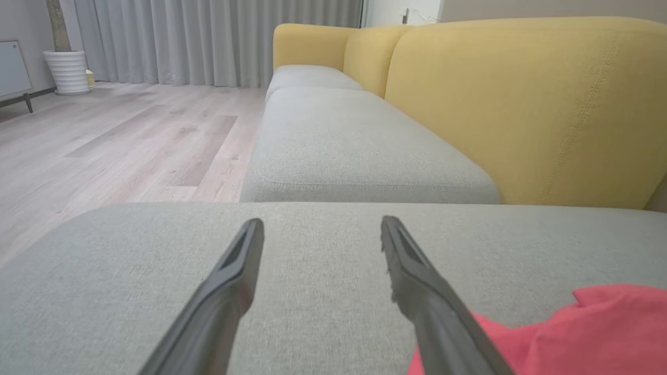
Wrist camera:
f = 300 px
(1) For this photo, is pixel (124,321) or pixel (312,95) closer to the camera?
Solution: Pixel (124,321).
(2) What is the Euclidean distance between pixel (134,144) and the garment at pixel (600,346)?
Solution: Approx. 191.4 centimetres.
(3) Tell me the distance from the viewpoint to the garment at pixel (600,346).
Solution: Approx. 18.8 centimetres.
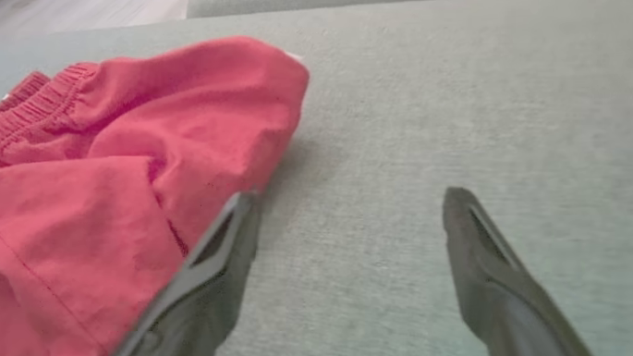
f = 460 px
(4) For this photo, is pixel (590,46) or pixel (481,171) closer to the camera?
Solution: Pixel (481,171).
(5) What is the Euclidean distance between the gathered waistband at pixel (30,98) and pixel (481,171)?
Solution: Approx. 21.9 centimetres.
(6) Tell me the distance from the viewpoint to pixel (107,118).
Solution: Approx. 23.0 centimetres.
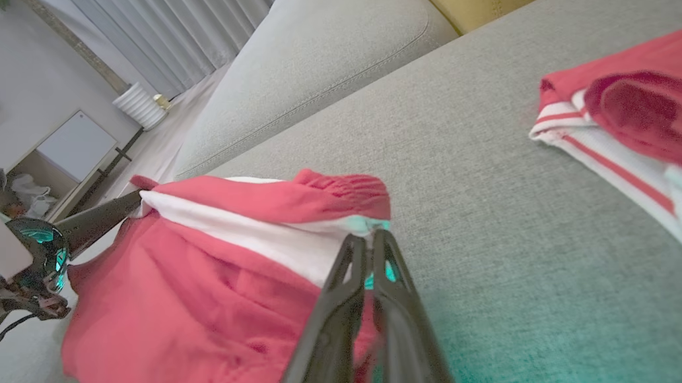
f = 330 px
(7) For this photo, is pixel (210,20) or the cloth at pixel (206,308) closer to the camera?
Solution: The cloth at pixel (206,308).
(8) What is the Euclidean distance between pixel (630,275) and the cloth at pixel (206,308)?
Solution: Approx. 16.3 centimetres.
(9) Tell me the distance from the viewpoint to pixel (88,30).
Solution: Approx. 328.8 centimetres.
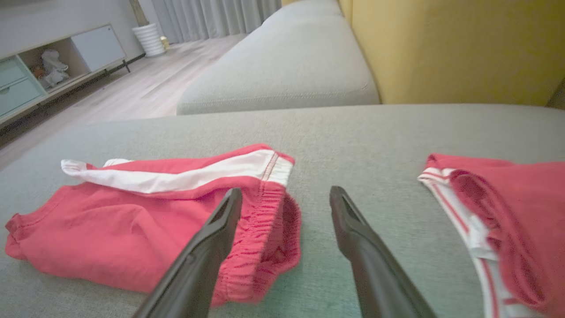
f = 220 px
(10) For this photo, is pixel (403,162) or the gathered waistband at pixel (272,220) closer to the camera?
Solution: The gathered waistband at pixel (272,220).
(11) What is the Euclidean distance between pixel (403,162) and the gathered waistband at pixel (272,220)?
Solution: Approx. 17.4 centimetres.
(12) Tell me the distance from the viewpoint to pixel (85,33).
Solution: Approx. 191.6 centimetres.
